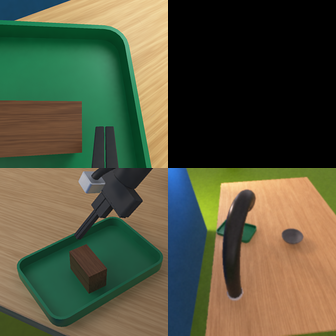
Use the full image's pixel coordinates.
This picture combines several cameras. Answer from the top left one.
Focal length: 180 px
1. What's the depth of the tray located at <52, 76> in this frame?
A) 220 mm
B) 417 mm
A
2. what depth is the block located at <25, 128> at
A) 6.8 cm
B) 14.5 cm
B
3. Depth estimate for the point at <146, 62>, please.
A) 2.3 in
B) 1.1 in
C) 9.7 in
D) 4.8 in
C
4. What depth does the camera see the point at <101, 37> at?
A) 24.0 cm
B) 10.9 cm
A
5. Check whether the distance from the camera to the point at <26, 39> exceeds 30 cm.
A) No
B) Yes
A
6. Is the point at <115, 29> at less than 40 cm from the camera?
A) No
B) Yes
B
